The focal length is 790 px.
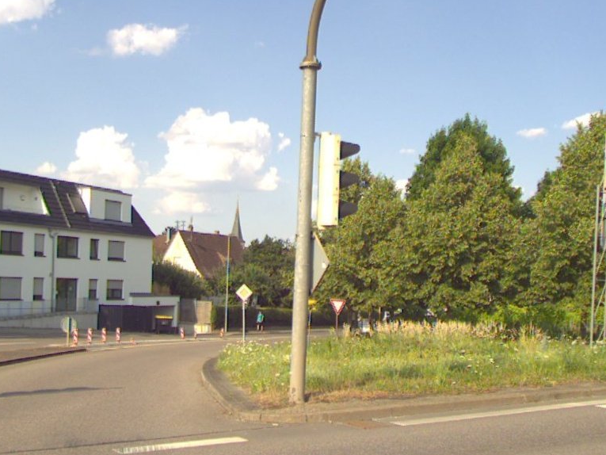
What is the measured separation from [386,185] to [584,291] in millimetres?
13102

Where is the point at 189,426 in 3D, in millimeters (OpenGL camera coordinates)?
(-1277, -2132, -8597)

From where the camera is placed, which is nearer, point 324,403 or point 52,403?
point 324,403

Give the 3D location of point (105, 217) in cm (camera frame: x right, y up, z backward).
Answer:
(-1507, 73, -5938)

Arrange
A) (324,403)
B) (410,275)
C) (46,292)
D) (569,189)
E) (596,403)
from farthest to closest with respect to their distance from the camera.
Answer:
(46,292), (410,275), (569,189), (596,403), (324,403)

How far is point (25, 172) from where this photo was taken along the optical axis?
54368 mm

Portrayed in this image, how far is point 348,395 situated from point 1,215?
44.5 m

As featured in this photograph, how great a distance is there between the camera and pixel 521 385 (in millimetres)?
11695

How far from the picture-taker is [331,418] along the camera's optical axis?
918 centimetres

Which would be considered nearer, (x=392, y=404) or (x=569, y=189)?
(x=392, y=404)

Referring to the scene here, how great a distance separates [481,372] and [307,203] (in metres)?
4.07

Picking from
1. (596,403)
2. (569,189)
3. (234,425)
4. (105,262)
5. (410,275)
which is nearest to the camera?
(234,425)

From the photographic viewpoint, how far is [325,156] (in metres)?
10.1

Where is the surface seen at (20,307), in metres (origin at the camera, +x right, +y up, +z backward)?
(-18.91, -5.07, -51.16)

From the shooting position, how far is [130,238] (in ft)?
202

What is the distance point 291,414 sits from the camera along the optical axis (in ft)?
29.9

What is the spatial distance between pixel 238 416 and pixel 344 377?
107 inches

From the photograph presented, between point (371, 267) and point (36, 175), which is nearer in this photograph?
point (371, 267)

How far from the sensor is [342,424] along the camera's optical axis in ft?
29.1

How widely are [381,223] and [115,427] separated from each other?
33055mm

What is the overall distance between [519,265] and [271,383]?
2458 cm

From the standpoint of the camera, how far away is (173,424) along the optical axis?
8720 mm

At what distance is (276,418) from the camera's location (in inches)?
360
